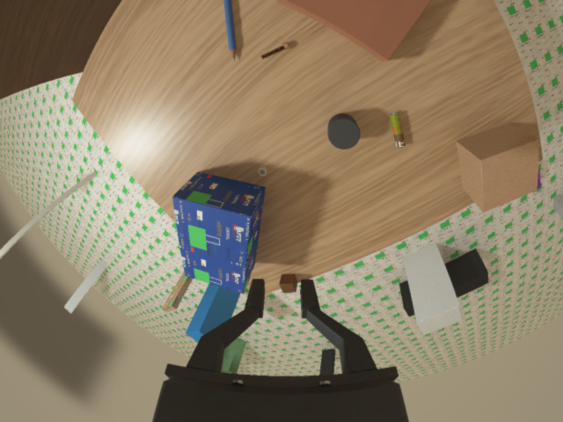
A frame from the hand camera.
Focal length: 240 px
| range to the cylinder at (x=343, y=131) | 29 cm |
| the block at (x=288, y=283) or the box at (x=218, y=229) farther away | the block |
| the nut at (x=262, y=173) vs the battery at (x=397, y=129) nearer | the battery |
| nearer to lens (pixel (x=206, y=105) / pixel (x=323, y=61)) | pixel (x=323, y=61) |
